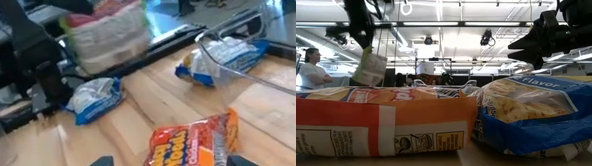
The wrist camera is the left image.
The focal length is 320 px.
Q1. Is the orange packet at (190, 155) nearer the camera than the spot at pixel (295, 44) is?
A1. yes

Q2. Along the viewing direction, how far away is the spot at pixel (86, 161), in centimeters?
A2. about 45.5 cm

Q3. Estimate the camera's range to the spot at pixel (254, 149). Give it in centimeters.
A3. about 35.5 cm

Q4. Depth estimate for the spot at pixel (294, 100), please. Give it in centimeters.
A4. about 41.5 cm

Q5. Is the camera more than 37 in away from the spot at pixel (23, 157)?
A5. no

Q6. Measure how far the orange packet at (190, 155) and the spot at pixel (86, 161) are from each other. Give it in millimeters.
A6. about 204 mm

